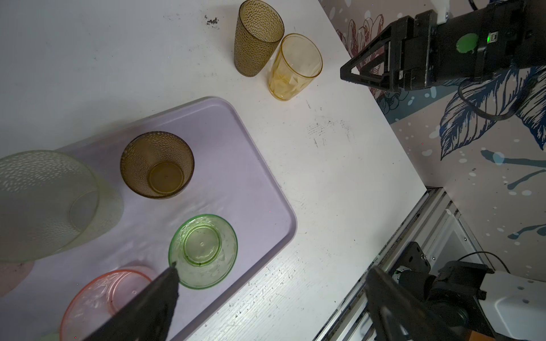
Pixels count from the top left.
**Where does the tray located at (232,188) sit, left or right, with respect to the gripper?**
Left.

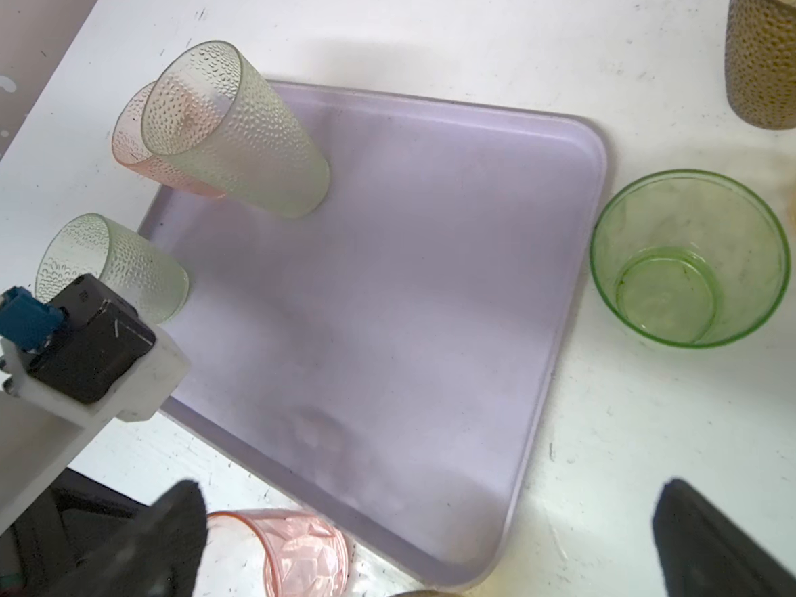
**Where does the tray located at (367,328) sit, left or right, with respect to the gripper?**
Left.

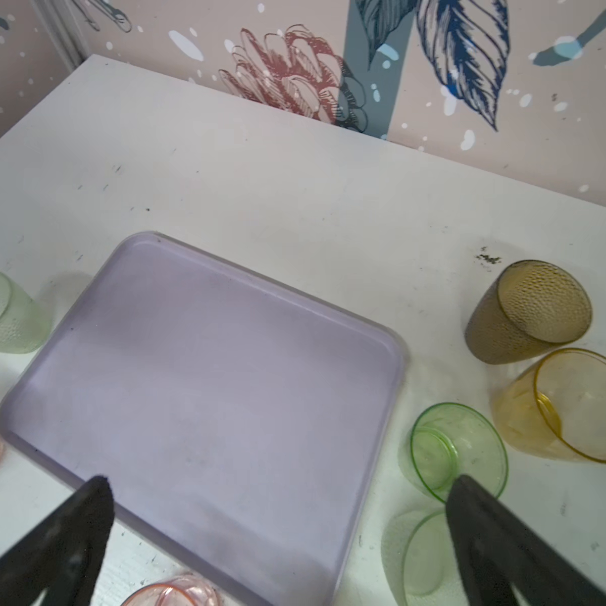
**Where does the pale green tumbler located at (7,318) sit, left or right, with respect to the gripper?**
Left.

